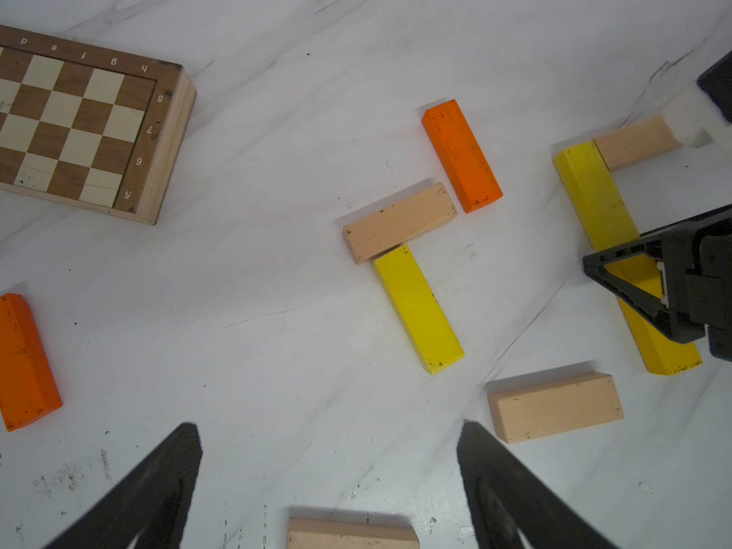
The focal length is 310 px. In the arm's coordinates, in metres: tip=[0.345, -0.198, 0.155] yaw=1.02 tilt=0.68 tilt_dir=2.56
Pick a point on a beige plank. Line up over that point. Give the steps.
Beige plank: at (351, 531)
Spot straight below the gripper: (327, 379)
Offset right in the image: about 0.015 m
Offset up in the image: about -0.092 m
Image right, in the arm's axes = (cos(yaw), sin(yaw)) = (cos(1.02), sin(1.02)) = (0.523, 0.852)
Image up, in the arm's axes = (-sin(yaw), cos(yaw)) = (-0.852, 0.523)
Move = offset right * image right + offset up * image up = 0.015 * (0.523, 0.852) + (-0.092) * (-0.852, 0.523) = (0.086, -0.035) m
Target = tip + move = (0.345, -0.198) + (0.086, -0.035) = (0.431, -0.233) m
Length of the move = sqrt(0.086^2 + (-0.035)^2) = 0.093 m
Lined up before moving (within 0.02 m)? 0.093 >= 0.02, so no
